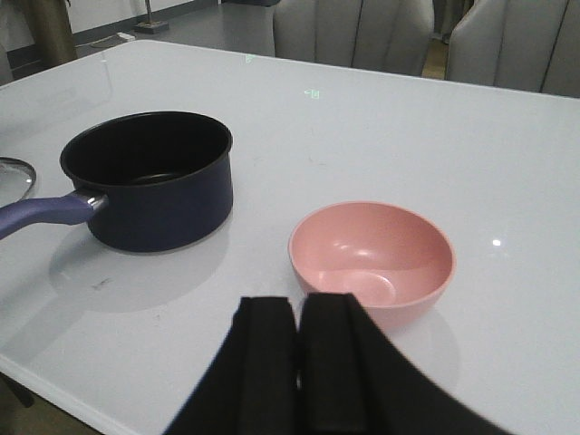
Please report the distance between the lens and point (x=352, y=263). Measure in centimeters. It's 41.9 cm away.
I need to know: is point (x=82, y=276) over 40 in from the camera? no
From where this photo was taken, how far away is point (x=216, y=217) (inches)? Roughly 18.7 in from the viewpoint.
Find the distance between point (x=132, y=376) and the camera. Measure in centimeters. It's roughly 33.9 cm from the lens.
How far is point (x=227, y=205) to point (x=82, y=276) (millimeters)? Best guess: 159 mm.
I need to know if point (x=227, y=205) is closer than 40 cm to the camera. no
